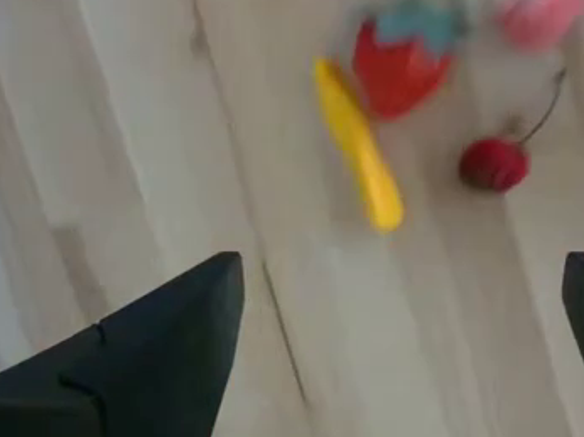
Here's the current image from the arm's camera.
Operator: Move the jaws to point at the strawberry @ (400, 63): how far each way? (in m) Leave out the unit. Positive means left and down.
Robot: +0.00, -0.03
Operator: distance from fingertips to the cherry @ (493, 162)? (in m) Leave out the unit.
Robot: 0.08
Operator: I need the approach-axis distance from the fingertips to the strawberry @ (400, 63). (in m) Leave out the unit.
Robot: 0.07
